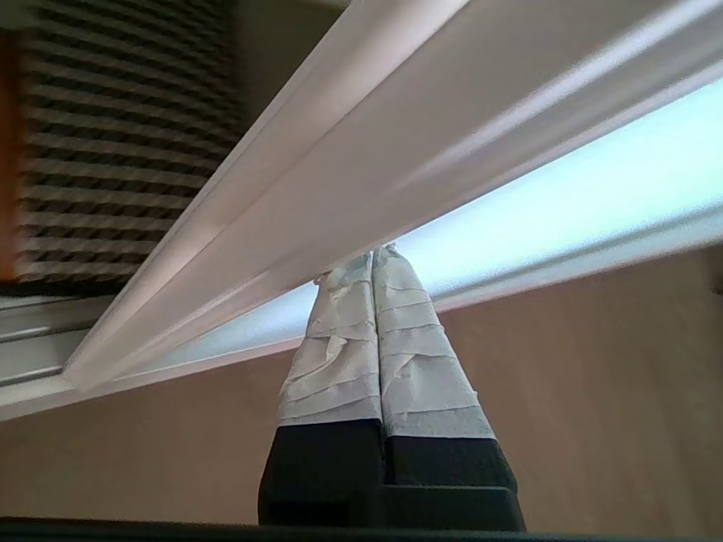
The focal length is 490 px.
Operator: Next, the distance between the spot at pixel [213, 32] and the spot at pixel [93, 458].
(A) 30 cm (B) 52 cm (C) 91 cm
Robot: B
Operator: Next, the distance between the spot at pixel [690, 388] and the spot at pixel [41, 403].
(A) 93 cm (B) 436 cm (C) 156 cm (D) 261 cm
Robot: C
Operator: Next, the distance between the spot at pixel [112, 149] and the spot at pixel [31, 399].
(A) 26 cm (B) 41 cm
Robot: A
Operator: At what distance from the camera does the spot at pixel [213, 32] appear?
(A) 57 cm (B) 103 cm
Robot: A
Operator: how far away is the spot at pixel [4, 439] from the camera in this shot
(A) 26 cm (B) 49 cm (C) 14 cm (D) 7 cm
Robot: B
Operator: Which is nearer to the camera, would you say: the spot at pixel [690, 388] or the spot at pixel [112, 149]?
(A) the spot at pixel [112, 149] (B) the spot at pixel [690, 388]
Robot: A
Operator: What's the distance to the spot at pixel [93, 458] from the camera position?
(A) 398 cm (B) 105 cm (C) 204 cm (D) 54 cm
Robot: D
